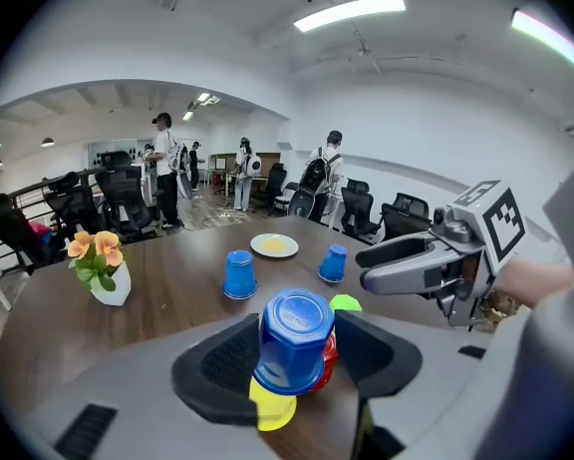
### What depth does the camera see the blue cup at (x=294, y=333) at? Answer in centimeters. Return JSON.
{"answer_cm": 8.9}

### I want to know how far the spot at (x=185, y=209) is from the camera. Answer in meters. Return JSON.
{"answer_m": 2.914}

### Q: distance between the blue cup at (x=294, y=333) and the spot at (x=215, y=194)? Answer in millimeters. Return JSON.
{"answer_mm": 5066}

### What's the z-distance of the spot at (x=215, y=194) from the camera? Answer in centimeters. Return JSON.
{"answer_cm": 446.5}

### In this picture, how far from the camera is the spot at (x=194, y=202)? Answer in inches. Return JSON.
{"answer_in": 135.8}

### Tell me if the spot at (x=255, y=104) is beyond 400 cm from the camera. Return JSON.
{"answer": false}

